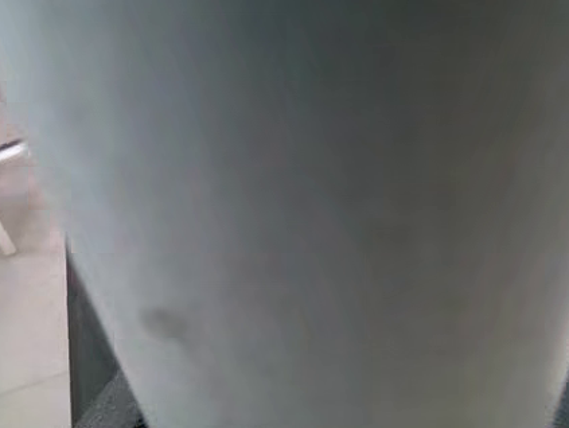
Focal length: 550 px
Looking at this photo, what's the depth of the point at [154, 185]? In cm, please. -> 4.2 cm
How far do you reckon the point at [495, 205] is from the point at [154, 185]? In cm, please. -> 2.6 cm
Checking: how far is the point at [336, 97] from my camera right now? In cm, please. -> 3.7 cm
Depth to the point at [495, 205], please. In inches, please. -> 1.6 in
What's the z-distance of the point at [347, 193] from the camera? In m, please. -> 0.040 m
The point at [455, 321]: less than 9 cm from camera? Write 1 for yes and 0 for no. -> 1
